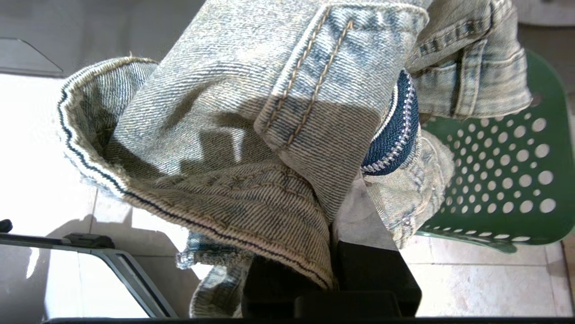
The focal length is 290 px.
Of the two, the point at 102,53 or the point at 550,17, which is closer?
the point at 550,17

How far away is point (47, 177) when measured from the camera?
609mm

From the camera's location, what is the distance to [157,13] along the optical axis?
463 mm

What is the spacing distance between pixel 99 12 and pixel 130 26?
4.5 cm

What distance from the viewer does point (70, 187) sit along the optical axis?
60.8 cm

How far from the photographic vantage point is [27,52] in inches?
21.86

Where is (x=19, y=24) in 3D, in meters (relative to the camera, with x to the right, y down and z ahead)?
(-0.435, -0.225, 0.481)

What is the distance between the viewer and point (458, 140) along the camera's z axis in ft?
1.910

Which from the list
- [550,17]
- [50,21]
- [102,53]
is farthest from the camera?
[102,53]

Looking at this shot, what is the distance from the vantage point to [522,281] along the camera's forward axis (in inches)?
25.13

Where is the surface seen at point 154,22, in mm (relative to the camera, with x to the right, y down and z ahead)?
(-216, -229, 483)

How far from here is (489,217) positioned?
1.582ft

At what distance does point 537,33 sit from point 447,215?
0.331m

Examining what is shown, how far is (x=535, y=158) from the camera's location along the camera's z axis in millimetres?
444

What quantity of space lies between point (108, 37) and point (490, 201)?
0.721 meters

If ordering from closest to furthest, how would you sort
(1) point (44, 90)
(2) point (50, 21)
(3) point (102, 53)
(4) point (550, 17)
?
1. (4) point (550, 17)
2. (2) point (50, 21)
3. (3) point (102, 53)
4. (1) point (44, 90)

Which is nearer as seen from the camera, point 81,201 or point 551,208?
point 551,208

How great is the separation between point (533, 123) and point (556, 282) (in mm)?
433

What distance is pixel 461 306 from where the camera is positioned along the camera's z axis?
623 mm

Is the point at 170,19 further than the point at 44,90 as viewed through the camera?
No

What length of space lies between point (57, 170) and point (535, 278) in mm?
1064

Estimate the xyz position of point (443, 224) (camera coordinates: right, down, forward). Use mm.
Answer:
(300, 120, 554)

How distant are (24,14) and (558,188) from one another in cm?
83.6
